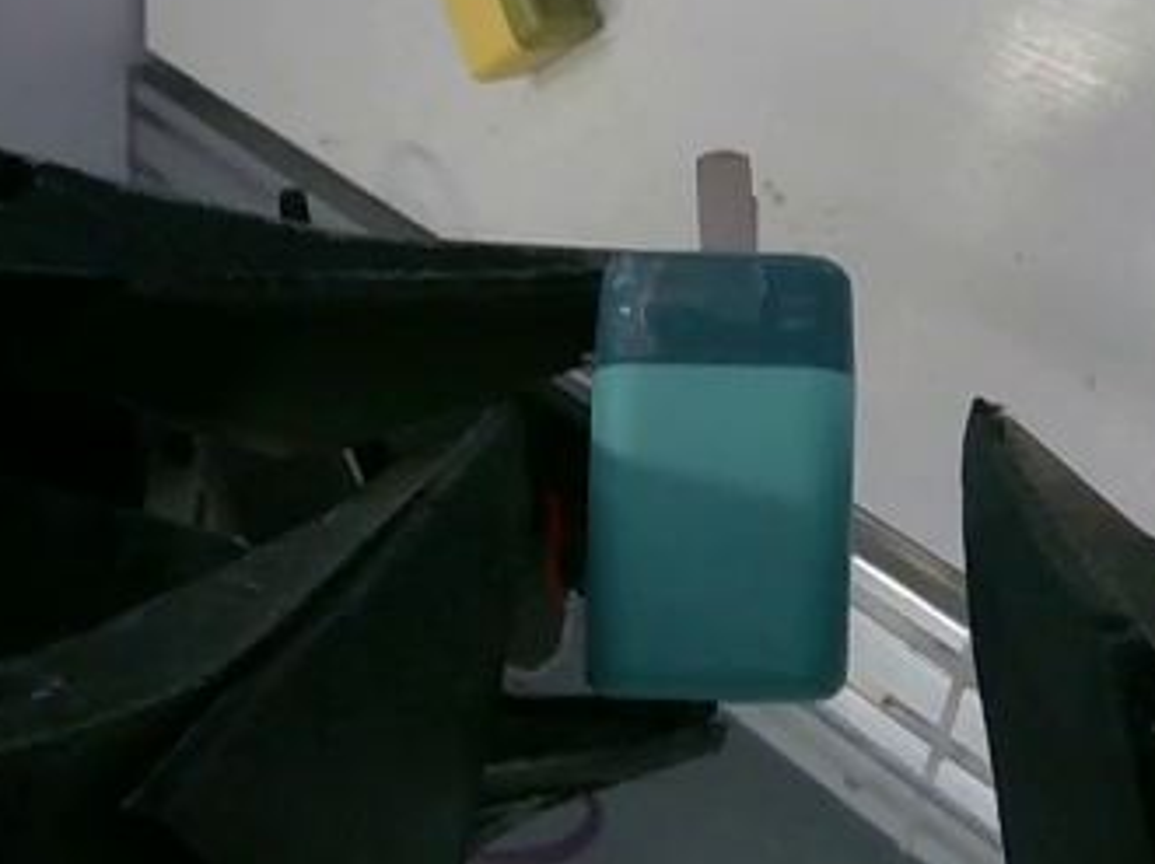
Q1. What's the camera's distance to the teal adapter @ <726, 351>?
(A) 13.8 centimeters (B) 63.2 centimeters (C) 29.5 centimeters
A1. (A)

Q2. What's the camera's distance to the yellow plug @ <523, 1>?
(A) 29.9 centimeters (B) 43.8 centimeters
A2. (B)

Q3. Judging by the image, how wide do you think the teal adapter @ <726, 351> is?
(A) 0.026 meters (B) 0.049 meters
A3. (A)

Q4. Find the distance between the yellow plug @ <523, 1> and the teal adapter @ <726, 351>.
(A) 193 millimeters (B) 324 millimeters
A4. (B)

